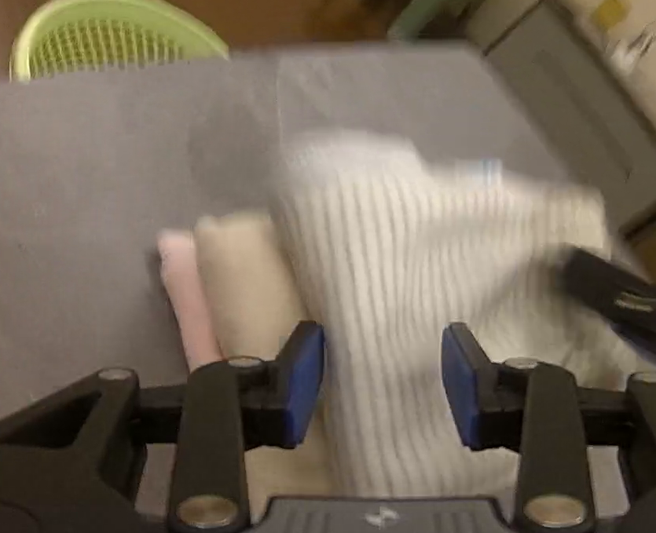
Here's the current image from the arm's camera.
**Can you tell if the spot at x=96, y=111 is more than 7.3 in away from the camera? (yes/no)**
yes

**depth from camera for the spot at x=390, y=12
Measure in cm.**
170.8 cm

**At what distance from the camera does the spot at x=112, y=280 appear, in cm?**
25.8 cm

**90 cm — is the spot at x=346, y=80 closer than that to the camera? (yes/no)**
yes

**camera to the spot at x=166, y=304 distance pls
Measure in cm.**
26.9 cm

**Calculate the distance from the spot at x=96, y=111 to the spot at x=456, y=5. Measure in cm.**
152.2 cm

